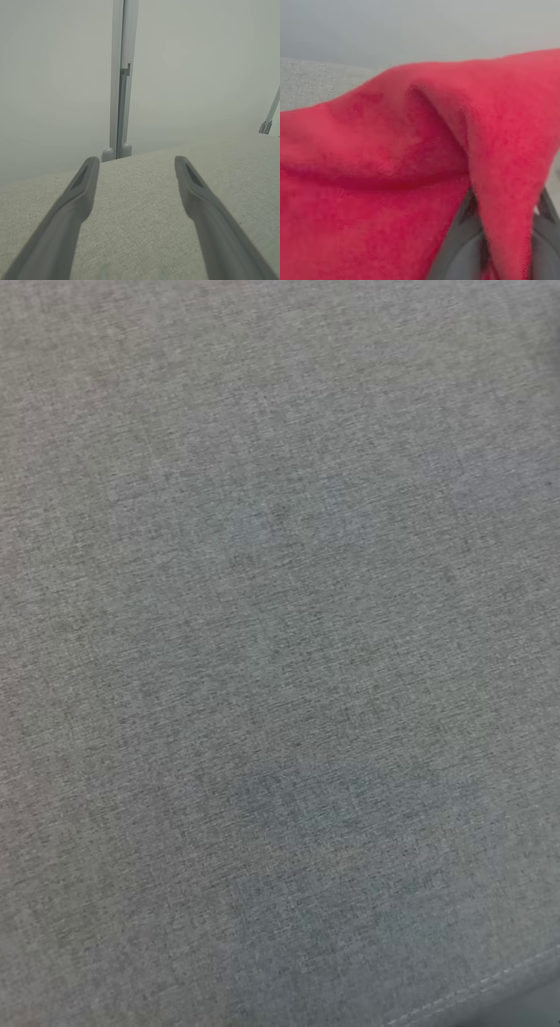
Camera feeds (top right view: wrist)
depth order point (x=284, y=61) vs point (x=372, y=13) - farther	point (x=372, y=13)
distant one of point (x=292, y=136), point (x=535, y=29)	point (x=535, y=29)
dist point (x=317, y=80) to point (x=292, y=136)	20.2 centimetres
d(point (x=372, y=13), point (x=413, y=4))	7.6 centimetres
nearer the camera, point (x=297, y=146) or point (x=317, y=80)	point (x=297, y=146)
